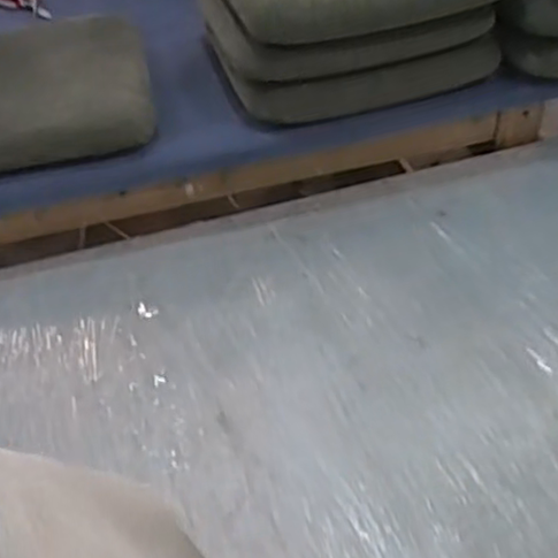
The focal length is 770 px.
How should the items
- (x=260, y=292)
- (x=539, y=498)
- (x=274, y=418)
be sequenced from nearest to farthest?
(x=539, y=498) < (x=274, y=418) < (x=260, y=292)

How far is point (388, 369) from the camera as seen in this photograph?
1068 mm

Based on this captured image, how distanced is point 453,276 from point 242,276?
0.324 m

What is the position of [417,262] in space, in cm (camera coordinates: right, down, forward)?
(21.6, -2.5, 123.0)

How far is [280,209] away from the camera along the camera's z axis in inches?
52.78

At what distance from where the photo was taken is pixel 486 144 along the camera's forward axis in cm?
146.8

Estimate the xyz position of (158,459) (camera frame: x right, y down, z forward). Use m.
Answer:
(-0.153, 0.229, 0.968)

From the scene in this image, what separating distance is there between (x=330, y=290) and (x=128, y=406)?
0.357 meters

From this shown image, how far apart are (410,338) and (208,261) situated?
34.4 centimetres

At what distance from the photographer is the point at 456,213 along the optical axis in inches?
51.14

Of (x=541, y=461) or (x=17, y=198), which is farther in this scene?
(x=17, y=198)

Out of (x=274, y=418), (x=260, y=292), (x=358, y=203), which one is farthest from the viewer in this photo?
(x=358, y=203)

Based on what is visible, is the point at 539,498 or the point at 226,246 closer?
the point at 539,498

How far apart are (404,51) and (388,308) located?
16.21 inches

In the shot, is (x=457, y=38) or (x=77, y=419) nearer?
(x=77, y=419)

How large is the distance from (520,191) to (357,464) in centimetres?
60.3

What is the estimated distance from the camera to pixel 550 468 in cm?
94.8

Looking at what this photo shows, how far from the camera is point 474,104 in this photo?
4.539ft

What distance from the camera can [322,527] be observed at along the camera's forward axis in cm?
90.1

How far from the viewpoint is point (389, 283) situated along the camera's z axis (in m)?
1.199

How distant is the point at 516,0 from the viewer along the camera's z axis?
1272mm

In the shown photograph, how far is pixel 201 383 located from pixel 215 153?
41.4 cm

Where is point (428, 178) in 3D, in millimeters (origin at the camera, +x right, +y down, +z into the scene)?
(258, -173, 1360)
